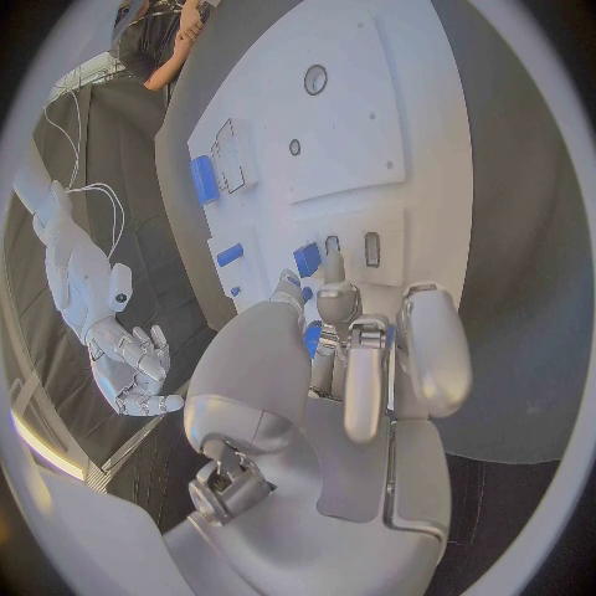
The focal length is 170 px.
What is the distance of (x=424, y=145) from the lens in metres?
0.078

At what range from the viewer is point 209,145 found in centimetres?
20.2

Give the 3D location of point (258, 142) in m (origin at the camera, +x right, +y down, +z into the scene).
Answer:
(-0.047, -0.139, 0.153)

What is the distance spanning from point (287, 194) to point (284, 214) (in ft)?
0.069

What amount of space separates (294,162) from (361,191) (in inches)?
2.58

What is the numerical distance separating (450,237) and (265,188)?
186 millimetres

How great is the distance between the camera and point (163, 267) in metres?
0.831

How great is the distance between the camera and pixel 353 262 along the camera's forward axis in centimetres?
14.6

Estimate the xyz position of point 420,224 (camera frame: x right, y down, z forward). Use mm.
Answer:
(89, -44, 102)

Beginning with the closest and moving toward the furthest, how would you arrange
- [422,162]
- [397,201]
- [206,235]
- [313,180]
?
[422,162] < [397,201] < [313,180] < [206,235]

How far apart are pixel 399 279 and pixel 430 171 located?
0.071m

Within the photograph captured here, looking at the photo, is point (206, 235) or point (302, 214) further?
point (206, 235)

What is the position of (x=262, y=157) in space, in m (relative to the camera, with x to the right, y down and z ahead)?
(-0.043, -0.125, 0.159)

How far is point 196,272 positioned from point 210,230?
0.824 feet

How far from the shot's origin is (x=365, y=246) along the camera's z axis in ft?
0.432

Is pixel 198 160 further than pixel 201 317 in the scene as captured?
No

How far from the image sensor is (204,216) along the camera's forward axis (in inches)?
12.36

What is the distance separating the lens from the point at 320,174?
12.8 centimetres

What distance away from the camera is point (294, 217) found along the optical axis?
0.169 m

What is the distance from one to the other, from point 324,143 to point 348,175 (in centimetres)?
2.9

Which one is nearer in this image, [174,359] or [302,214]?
[302,214]

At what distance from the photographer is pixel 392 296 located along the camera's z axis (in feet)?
0.455

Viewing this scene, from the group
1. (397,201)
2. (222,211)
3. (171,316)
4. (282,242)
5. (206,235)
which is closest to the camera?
(397,201)
